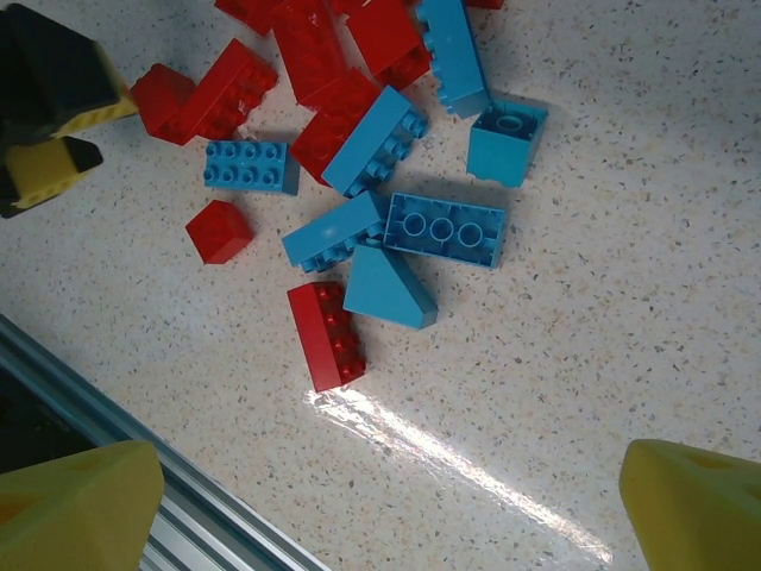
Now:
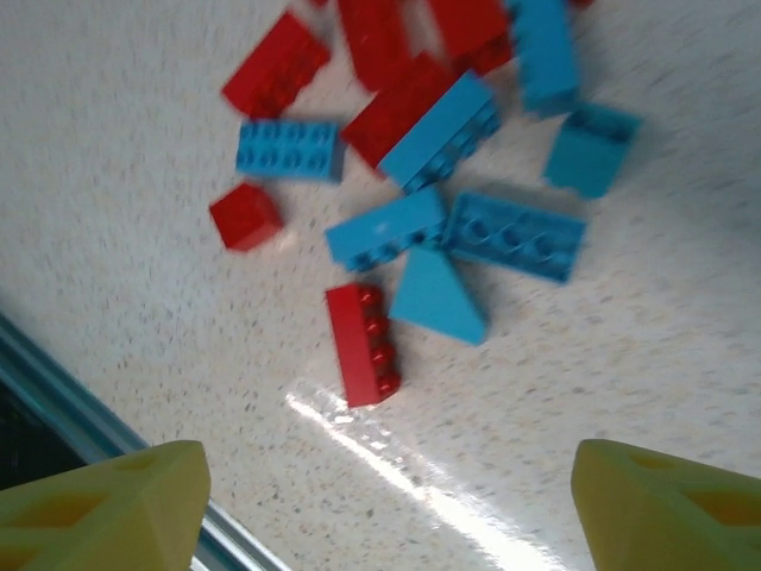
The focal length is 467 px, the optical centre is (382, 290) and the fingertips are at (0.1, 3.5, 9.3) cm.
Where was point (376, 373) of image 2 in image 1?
[337, 360]
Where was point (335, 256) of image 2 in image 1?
[292, 260]
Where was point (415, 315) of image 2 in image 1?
[366, 307]
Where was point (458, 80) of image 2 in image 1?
[380, 94]
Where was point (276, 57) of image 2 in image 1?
[224, 86]
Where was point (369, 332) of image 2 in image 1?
[328, 325]
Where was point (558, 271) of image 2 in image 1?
[486, 256]
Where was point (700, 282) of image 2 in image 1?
[615, 254]
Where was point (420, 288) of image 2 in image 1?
[367, 282]
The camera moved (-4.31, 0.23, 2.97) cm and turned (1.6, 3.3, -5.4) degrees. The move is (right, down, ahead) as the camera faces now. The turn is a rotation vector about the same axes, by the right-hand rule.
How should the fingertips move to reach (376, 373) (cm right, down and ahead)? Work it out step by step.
Same point in image 1: (337, 360)
Lens distortion: small
Corrected for the turn = (337, 360) rotated by (-1.6, -3.3, 5.4) degrees = (302, 368)
Shift in x = 302 - 376 = -74 px
Pixels from centre = 302 - 382 = -80 px
Depth = (focal length × move right - pixels from centre × move ahead) / shift = (467 × (-4.31) - (-80) × 2.97) / (-74) = (-2012.77 - (-237.6)) / (-74) = -1775.17 / (-74) = 24.0 cm
Right of the camera = (x - centre x) × depth / focal length = (376 - 382) × 24.0 / 467 = -0.3 cm
Down from the camera = (y - centre y) × depth / focal length = (373 - 290) × 24.0 / 467 = 4.3 cm
Offset = (right, down, depth) - fingertips = (-0.3, 4.3, 24.0) - (0.1, 3.5, 9.3) = (-0.4, 0.8, 14.7) cm
Between the fingers? no
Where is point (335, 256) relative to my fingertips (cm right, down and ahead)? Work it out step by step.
Same point in image 1: (292, 260)
Lens distortion: small
Corrected for the turn = (292, 260) rotated by (-1.6, -3.3, 5.4) degrees = (267, 263)
Shift in x = 267 - 335 = -68 px
Pixels from centre = 267 - 382 = -115 px
Depth = (focal length × move right - pixels from centre × move ahead) / shift = (467 × (-4.31) - (-115) × 2.97) / (-68) = (-2012.77 - (-341.55)) / (-68) = -1671.22 / (-68) = 24.6 cm
Right of the camera = (x - centre x) × depth / focal length = (335 - 382) × 24.6 / 467 = -2.5 cm
Down from the camera = (y - centre y) × depth / focal length = (256 - 290) × 24.6 / 467 = -1.8 cm
Offset = (right, down, depth) - fingertips = (-2.5, -1.8, 24.6) - (0.1, 3.5, 9.3) = (-2.6, -5.3, 15.3) cm
Between the fingers? no
